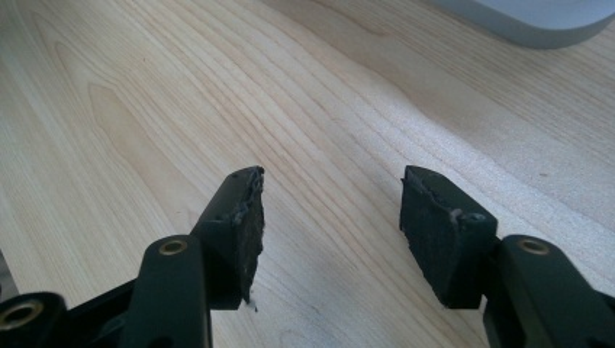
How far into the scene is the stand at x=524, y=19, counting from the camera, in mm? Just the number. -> 114
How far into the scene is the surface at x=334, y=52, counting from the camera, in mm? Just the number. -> 152
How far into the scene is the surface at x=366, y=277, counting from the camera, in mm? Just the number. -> 128
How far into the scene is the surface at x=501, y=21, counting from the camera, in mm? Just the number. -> 120
